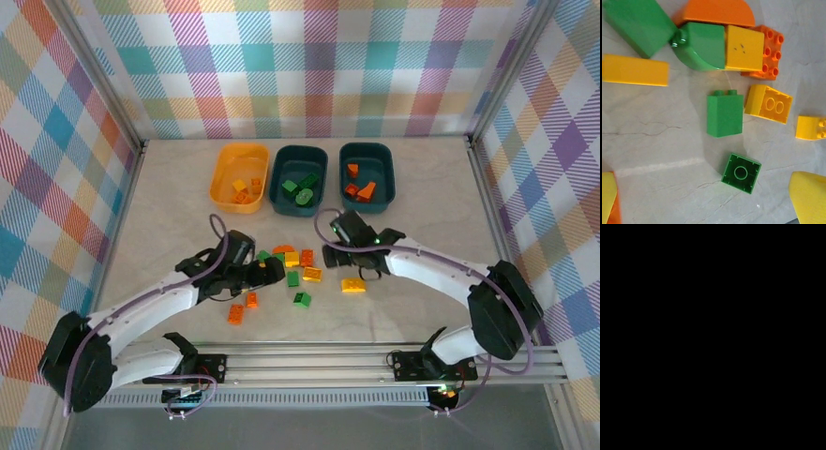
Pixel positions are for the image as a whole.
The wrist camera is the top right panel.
the legos located at x=725, y=115 lateral side: Right
the green lego located at x=740, y=173 left-right relation to gripper: Right
TCP to the legos located at x=725, y=115 along tool axis: 8 centimeters
fingertip plane to the green lego located at x=740, y=173: 7 centimeters
